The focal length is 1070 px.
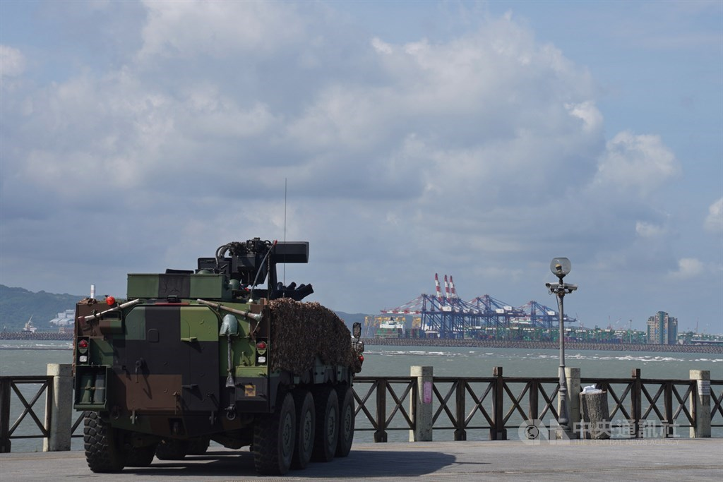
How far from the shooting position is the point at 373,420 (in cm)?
2366

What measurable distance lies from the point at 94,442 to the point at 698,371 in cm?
1793

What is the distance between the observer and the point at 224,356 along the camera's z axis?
1458 centimetres

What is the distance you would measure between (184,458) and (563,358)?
10439 mm

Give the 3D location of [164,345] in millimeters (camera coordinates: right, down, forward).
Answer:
(-2689, 1429, 14648)

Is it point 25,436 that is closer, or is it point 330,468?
point 330,468

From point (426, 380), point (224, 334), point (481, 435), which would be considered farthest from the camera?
point (481, 435)

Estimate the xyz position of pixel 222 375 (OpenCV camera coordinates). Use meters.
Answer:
(-1.89, 1.84, 14.59)

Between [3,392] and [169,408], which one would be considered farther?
[3,392]

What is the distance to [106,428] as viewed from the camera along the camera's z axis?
15.0m

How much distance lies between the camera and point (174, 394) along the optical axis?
1457cm

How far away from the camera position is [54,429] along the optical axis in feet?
65.5

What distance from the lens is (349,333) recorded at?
1911 cm

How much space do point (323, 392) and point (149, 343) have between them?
374cm

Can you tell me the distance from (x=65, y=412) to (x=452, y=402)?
5813 cm

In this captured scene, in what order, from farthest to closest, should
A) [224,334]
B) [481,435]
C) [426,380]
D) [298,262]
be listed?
[481,435] → [426,380] → [298,262] → [224,334]

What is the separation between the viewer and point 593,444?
74.5 feet

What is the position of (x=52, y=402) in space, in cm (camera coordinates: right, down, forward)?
(-575, 301, 1994)

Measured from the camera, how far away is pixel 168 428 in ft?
48.7

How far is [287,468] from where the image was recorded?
15.1 meters

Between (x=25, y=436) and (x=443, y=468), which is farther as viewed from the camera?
(x=25, y=436)

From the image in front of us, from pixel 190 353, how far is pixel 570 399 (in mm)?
13044

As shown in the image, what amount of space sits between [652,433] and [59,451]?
14.7m
